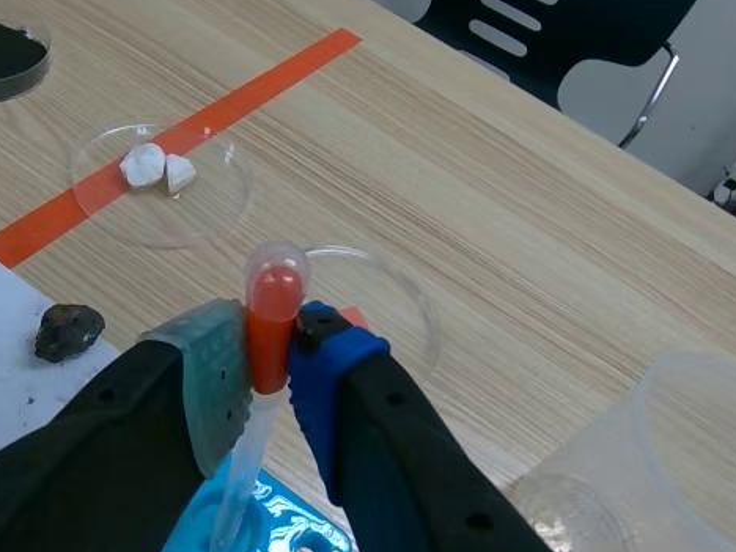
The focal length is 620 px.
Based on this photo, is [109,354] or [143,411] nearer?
[143,411]

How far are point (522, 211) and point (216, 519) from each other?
0.306m

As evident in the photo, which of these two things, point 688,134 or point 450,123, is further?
point 688,134

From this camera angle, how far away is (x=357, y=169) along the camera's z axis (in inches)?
14.94

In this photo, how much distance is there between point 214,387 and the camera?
0.106m

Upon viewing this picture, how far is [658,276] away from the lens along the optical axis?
1.342 ft

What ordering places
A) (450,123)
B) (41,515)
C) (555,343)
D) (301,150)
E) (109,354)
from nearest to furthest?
(41,515)
(109,354)
(555,343)
(301,150)
(450,123)

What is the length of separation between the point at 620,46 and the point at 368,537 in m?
1.048

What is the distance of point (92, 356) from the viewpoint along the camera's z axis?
0.246 meters

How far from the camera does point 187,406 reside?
3.78 inches

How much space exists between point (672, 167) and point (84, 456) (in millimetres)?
1869

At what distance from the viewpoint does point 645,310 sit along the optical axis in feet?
1.254

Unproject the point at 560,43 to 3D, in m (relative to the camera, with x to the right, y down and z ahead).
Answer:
(0.309, -0.374, 1.032)

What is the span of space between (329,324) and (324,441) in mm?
20

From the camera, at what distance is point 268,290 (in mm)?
112

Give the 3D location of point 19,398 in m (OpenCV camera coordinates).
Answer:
(-0.134, 0.047, 0.225)

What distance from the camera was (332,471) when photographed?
0.104 meters

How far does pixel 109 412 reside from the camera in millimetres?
78

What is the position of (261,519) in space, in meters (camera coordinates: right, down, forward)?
(-0.028, 0.064, 0.157)

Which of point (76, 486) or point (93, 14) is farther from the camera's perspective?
point (93, 14)

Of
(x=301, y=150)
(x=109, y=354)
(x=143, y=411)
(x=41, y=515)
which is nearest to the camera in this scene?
(x=41, y=515)

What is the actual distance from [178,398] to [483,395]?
0.748 ft

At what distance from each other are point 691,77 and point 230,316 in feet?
5.470
